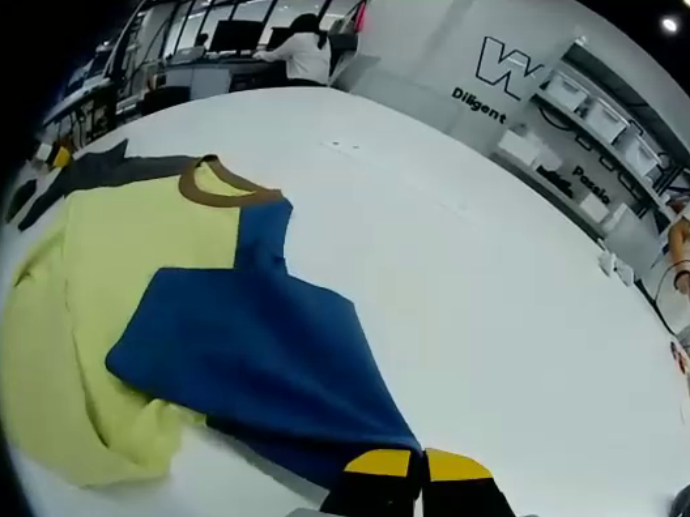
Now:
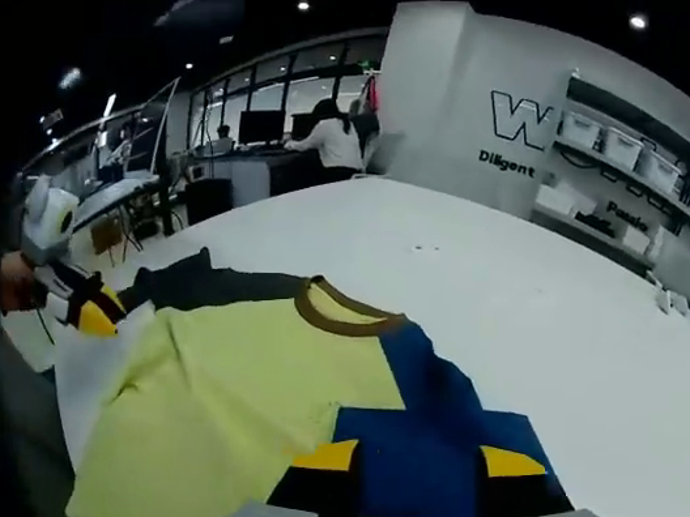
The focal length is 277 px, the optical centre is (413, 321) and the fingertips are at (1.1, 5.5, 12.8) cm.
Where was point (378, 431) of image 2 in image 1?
[185, 290]
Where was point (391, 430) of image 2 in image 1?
[205, 292]
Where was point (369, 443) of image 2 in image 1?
[164, 300]
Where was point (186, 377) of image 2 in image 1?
[62, 256]
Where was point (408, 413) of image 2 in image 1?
[229, 273]
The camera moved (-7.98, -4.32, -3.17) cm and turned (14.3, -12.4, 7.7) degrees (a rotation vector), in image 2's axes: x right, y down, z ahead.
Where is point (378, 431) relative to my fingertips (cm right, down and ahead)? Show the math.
In image 1: (185, 290)
Lens distortion: too large to triangulate
Estimated depth ≈ 18.8 cm
Right of the camera ≈ -2.5 cm
Down from the camera ≈ 8.0 cm
From the fingertips = (right, down, depth) - fingertips = (-2.5, 8.0, 18.8) - (1.1, 5.5, 12.8) = (-3.6, 2.5, 6.0) cm
Would the fingertips close on that exact spot? no
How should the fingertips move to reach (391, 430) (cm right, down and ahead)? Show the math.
In image 1: (205, 292)
Lens distortion: too large to triangulate
Estimated depth ≈ 18.9 cm
Right of the camera ≈ -1.6 cm
Down from the camera ≈ 7.9 cm
From the fingertips = (right, down, depth) - fingertips = (-1.6, 7.9, 18.9) - (1.1, 5.5, 12.8) = (-2.7, 2.4, 6.1) cm
Would the fingertips close on that exact spot? no
